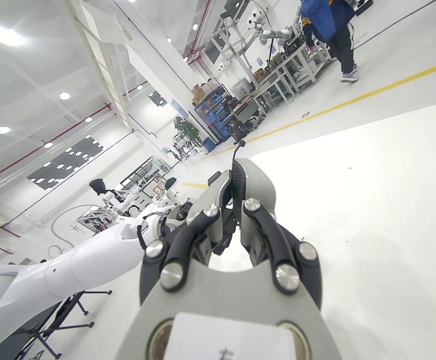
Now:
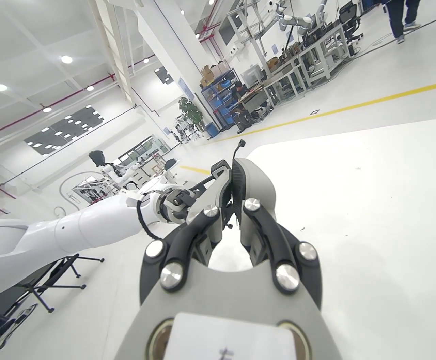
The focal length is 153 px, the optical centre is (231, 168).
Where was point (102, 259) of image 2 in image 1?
[109, 292]
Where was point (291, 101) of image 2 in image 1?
[281, 107]
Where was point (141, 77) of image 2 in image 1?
[136, 103]
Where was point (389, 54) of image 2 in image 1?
[368, 51]
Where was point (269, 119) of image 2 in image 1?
[262, 127]
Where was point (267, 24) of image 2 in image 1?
[249, 40]
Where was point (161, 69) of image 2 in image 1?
[154, 93]
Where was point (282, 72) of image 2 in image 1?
[269, 81]
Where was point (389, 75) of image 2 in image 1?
[372, 71]
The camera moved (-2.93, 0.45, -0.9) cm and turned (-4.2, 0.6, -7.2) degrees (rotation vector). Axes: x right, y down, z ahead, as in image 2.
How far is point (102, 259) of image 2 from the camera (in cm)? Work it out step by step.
In image 1: (109, 292)
Lens distortion: small
Corrected for the turn = (109, 292) rotated by (4.2, -0.6, 7.2) degrees = (99, 260)
Disparity in x = 99 - 102 = -3 px, too small to triangulate
Estimated depth ~ 257.9 cm
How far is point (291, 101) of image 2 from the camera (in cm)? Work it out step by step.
In image 1: (281, 107)
Lens distortion: small
Corrected for the turn = (281, 107) rotated by (4.2, -0.6, 7.2) degrees = (289, 101)
Disparity in x = 289 - 291 = -2 px, too small to triangulate
Estimated depth ~ 366.3 cm
